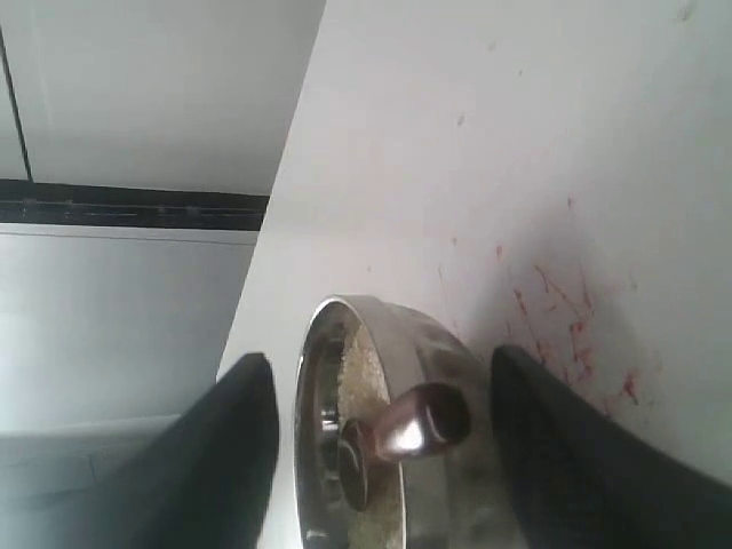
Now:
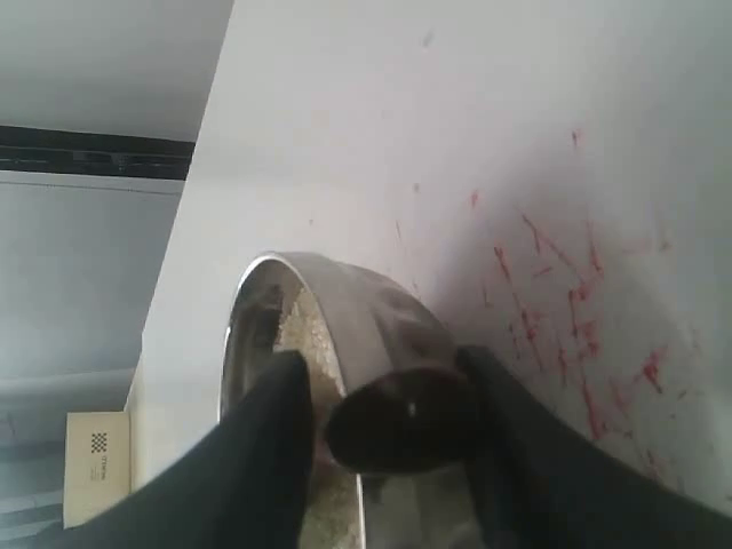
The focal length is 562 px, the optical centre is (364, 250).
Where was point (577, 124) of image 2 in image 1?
[570, 193]
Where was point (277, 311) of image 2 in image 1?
[340, 344]
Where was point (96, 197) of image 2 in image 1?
[176, 248]
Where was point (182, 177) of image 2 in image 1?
[255, 228]
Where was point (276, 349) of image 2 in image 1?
[340, 377]
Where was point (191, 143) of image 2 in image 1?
[265, 197]
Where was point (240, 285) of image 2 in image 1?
[311, 323]
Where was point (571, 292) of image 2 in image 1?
[571, 326]
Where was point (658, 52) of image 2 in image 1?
[624, 142]
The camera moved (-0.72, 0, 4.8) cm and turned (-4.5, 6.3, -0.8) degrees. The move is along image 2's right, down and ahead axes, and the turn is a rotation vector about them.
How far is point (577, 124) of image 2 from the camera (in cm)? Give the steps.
In image 1: (570, 193)
Lens distortion: small
Corrected for the turn = (570, 193) rotated by (4.5, -6.3, 0.8) degrees = (505, 153)
Shift in x = 505 - 577 = -72 px
Pixels from centre = 505 - 364 = 141 px
Depth = (focal length * move right - pixels from centre * move ahead) / shift = (562 * (-0.72) - 141 * 4.8) / (-72) = (-404.64 - 676.8) / (-72) = -1081.44 / (-72) = 15.0 cm
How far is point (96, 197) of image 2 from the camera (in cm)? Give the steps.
In image 1: (176, 248)
Lens distortion: small
Corrected for the turn = (176, 248) rotated by (4.5, -6.3, 0.8) degrees = (104, 199)
Shift in x = 104 - 96 = 8 px, too small to triangulate
Depth ≈ 121.3 cm
